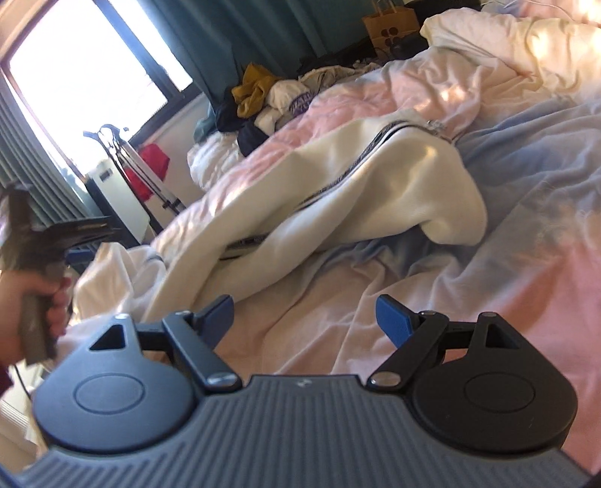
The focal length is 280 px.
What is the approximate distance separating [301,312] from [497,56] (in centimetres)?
56.5

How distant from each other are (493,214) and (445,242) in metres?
0.07

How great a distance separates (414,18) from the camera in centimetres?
98.7

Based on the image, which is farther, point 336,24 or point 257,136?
point 336,24

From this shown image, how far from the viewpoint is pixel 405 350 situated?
0.07 m

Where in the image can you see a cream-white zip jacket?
(338, 187)

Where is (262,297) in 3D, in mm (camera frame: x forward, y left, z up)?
(272, 43, -61)

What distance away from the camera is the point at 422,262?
8.13 inches

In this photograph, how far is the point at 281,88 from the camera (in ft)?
3.14

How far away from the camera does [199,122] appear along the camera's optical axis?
1.25 m

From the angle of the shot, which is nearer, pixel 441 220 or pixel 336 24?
pixel 441 220

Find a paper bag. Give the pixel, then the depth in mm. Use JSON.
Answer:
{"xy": [390, 18], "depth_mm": 1032}

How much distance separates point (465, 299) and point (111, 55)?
2014 millimetres

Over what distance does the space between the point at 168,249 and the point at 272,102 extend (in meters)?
0.75

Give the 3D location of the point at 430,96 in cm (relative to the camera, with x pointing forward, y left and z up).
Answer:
(35.2, -18.6, 20.9)

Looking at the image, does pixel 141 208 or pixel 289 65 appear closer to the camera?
pixel 141 208

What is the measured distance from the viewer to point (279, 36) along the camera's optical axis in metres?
1.22

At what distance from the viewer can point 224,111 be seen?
3.662 ft

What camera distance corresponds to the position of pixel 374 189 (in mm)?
215
